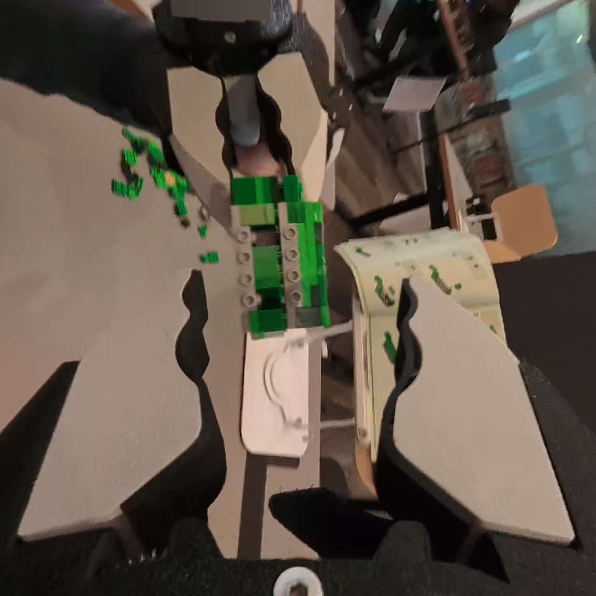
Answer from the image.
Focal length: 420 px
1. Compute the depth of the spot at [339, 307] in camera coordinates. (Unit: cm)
198.0cm
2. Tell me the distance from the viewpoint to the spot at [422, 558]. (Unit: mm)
55mm
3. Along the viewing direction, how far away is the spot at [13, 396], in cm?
35.9cm
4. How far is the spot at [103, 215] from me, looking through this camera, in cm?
47.4cm
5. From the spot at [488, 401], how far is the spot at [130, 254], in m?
0.478m
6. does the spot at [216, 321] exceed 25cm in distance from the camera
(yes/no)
yes
